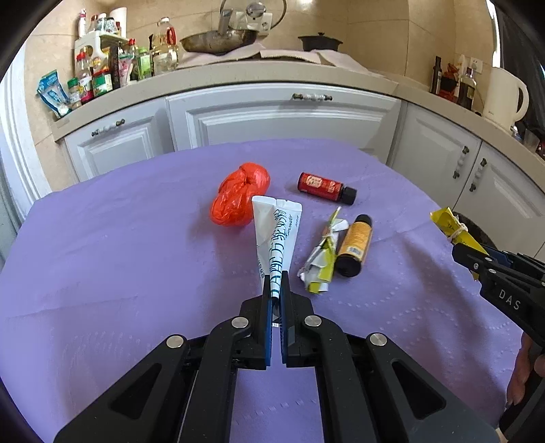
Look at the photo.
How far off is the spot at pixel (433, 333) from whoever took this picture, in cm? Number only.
12.0

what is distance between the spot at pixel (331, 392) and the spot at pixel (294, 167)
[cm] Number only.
29.6

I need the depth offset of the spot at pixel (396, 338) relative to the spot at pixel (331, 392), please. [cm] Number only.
7.9

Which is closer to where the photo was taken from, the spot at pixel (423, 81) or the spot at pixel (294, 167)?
spot at pixel (294, 167)

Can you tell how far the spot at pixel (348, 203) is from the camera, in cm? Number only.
23.9

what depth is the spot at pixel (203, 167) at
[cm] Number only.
30.4

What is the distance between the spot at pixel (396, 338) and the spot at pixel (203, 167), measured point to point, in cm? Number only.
32.7

